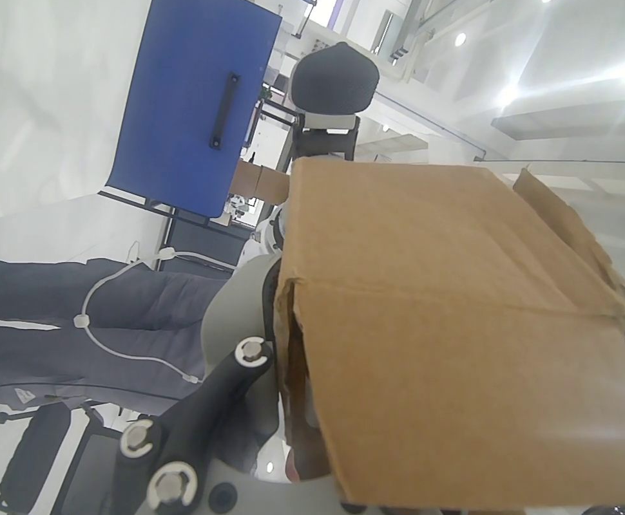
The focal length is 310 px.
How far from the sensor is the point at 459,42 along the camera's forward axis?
6075 millimetres

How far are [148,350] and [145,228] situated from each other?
3222 mm

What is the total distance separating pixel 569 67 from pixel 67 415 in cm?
703.4

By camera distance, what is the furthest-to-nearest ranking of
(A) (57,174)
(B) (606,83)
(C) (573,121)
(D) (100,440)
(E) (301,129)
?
1. (C) (573,121)
2. (B) (606,83)
3. (D) (100,440)
4. (A) (57,174)
5. (E) (301,129)

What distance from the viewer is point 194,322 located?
85.8 cm

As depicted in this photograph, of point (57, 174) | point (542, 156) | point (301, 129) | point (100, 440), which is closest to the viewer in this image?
point (301, 129)

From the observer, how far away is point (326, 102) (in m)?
0.216

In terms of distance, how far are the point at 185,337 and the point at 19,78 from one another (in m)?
0.690

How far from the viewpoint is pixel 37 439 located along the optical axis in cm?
96.3

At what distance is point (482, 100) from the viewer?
19.512 ft

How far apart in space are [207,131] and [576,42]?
247.19 inches

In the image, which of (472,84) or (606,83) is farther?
(472,84)

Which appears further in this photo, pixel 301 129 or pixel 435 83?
pixel 435 83

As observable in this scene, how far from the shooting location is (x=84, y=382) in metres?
0.667

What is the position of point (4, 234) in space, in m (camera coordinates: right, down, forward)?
(-1.327, -0.107, 1.210)

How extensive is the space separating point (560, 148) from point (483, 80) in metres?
1.833

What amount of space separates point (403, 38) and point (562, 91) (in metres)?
2.915

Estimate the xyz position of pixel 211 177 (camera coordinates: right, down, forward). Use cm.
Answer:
(-20.6, -16.3, 63.0)

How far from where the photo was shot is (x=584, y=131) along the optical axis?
16.719 feet

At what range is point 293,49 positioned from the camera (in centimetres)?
570.3

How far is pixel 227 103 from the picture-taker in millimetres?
596

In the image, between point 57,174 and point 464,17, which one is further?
point 464,17

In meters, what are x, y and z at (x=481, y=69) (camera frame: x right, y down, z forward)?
(3.093, -3.446, 5.918)
